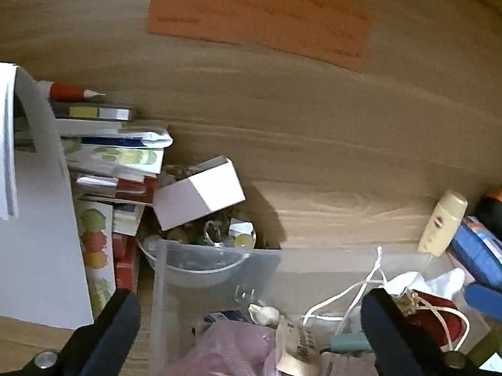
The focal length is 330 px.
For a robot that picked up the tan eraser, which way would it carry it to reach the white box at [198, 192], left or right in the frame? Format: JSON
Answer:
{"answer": "left"}
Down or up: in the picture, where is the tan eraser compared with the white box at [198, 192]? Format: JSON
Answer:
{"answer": "down"}
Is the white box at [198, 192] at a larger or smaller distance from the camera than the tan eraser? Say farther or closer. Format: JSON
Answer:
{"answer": "farther"}
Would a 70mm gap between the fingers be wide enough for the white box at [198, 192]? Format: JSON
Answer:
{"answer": true}
